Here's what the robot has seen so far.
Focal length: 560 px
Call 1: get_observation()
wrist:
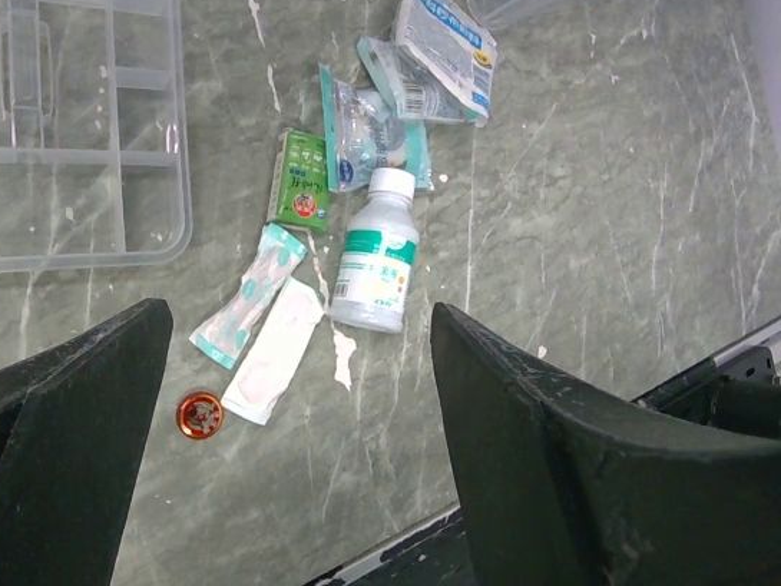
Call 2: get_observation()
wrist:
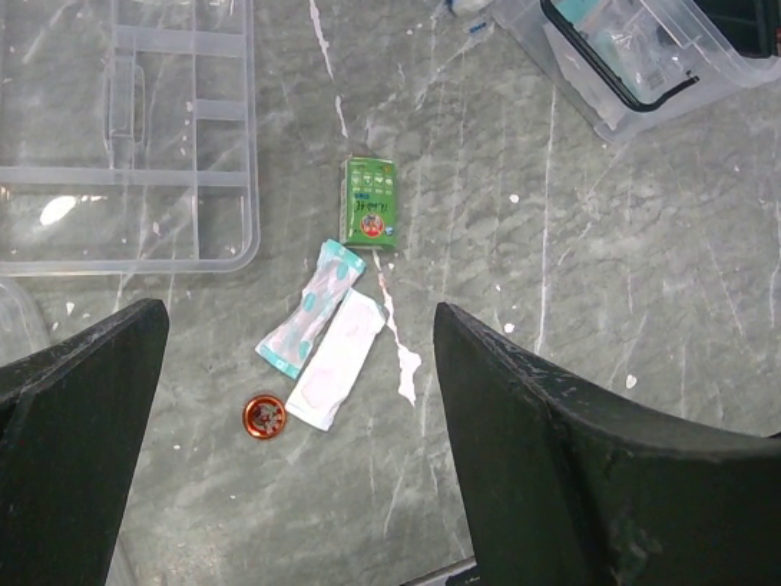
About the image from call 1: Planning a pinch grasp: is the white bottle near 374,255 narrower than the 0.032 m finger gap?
No

